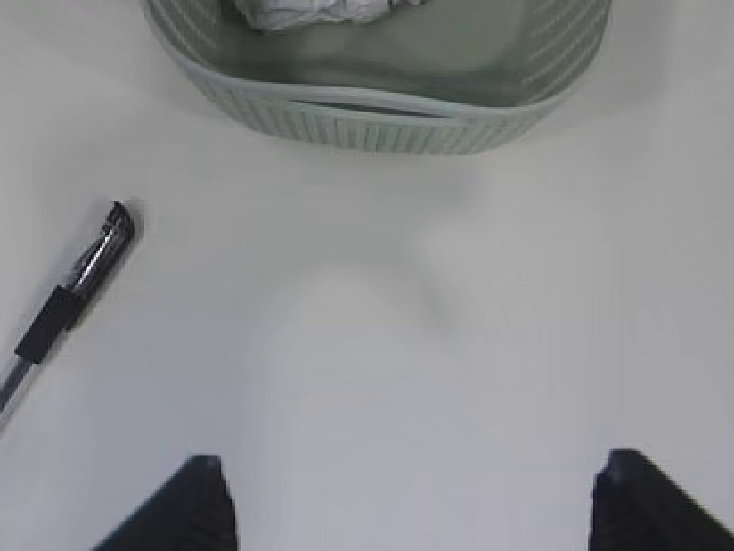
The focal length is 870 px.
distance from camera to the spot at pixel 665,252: 35.8 cm.
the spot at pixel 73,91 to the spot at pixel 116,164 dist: 3.5 cm.
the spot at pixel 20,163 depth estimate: 35.8 cm.
